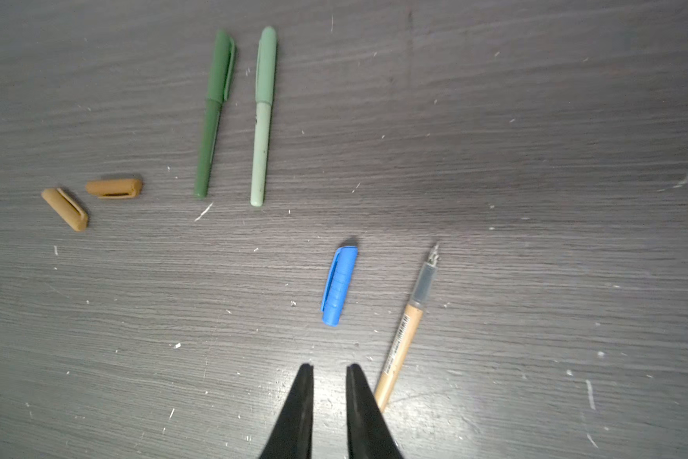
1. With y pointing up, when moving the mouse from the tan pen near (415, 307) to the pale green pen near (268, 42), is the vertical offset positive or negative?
positive
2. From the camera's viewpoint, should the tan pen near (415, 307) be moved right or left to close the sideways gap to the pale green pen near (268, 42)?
left
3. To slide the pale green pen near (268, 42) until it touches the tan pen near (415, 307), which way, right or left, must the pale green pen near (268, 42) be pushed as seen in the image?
right
